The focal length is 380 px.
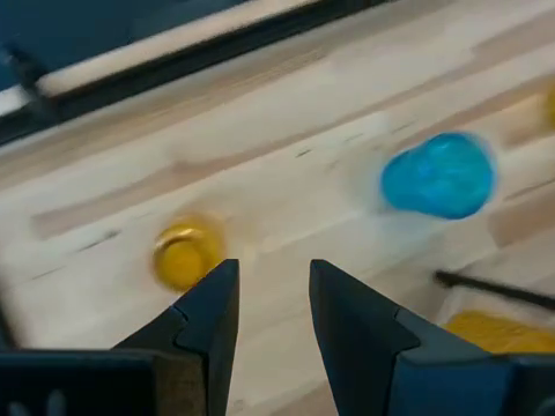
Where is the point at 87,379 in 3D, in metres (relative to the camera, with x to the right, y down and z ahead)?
(-0.017, 0.016, 0.032)

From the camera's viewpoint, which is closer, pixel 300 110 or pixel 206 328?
pixel 206 328

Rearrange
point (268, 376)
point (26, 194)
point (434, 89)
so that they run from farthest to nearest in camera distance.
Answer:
point (434, 89)
point (268, 376)
point (26, 194)

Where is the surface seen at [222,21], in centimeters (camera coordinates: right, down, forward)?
(-5.1, -17.3, 34.3)

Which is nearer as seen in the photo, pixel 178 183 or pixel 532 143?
pixel 178 183

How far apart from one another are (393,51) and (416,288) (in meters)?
0.239

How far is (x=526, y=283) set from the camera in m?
0.410

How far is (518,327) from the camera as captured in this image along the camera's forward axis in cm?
29.0

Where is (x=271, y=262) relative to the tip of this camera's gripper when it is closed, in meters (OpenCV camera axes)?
(-0.007, 0.033, 0.254)

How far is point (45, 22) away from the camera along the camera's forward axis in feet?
1.070

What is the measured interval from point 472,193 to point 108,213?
0.310m

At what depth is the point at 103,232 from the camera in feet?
1.103

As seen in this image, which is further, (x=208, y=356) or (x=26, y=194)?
(x=26, y=194)

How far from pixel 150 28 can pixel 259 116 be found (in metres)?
0.132

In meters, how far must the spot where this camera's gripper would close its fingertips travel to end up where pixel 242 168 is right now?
0.258

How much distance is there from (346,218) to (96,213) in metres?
0.239

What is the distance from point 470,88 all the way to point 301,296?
272 mm

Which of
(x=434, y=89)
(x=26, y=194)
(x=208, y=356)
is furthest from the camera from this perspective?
(x=434, y=89)

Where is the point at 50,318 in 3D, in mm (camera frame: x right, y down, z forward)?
(-211, 103, 328)

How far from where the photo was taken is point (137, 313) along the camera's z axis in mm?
342

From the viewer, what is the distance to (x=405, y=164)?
1.081 ft

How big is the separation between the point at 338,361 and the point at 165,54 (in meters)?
0.319

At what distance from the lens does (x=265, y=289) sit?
1.191 ft

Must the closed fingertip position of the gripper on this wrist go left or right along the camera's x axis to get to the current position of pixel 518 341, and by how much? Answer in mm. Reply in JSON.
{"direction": "right", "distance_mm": 167}

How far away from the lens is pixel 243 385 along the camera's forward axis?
36.0 centimetres

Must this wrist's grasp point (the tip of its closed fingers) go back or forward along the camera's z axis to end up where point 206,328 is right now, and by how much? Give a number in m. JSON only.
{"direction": "back", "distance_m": 0.046}

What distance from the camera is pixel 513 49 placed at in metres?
0.406
